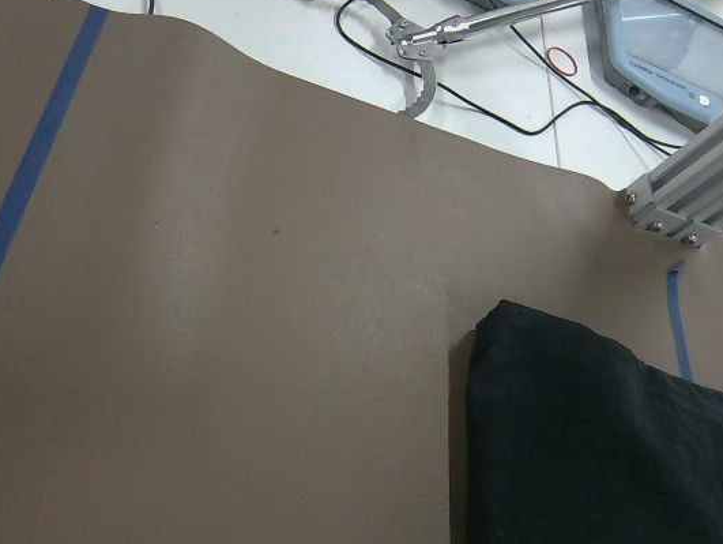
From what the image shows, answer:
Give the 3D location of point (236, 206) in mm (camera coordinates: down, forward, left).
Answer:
(-34, 334, 66)

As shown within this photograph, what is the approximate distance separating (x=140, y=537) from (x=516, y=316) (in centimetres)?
22.6

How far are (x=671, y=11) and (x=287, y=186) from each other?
72.0cm

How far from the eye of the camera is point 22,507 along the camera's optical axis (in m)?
0.234

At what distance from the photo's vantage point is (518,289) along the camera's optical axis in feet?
1.265

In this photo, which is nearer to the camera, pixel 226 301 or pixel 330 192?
pixel 226 301

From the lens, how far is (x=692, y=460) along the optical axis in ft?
1.213

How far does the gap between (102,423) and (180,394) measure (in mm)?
33

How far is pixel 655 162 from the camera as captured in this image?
0.705 m

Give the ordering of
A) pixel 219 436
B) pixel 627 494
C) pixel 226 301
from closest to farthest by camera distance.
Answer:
pixel 219 436 < pixel 226 301 < pixel 627 494

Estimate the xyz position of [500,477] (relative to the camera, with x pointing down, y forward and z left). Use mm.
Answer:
(104, 316, -70)

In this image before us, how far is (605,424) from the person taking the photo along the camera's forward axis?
34.6 cm

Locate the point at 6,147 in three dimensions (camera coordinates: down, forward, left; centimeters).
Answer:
(-5.8, 30.0, 16.8)

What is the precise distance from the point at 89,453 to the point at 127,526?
3.3 centimetres

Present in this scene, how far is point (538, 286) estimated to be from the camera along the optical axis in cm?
39.3

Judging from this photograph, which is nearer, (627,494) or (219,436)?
(219,436)

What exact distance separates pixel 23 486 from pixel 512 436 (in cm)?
22.7

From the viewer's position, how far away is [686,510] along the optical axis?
345mm

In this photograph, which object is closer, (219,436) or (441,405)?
(219,436)

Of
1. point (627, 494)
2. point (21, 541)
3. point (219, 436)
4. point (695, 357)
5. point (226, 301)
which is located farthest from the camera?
point (695, 357)

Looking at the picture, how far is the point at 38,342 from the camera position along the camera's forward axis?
264 mm

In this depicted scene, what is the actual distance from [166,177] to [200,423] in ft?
0.422

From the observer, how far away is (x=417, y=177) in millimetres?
396
